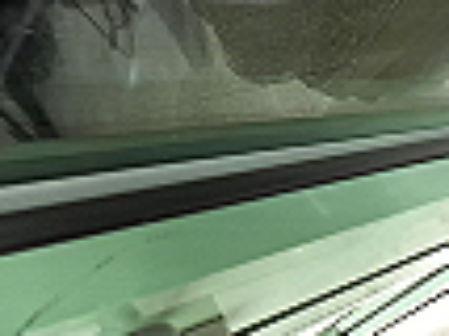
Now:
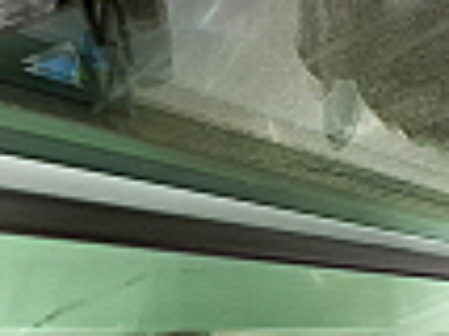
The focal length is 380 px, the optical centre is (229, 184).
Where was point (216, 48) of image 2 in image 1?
out of view
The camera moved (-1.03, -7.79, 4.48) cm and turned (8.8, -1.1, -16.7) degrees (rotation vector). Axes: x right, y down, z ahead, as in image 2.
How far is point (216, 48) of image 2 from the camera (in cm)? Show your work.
Same point in image 1: out of view, so can't triangulate
Estimated depth: about 18.1 cm
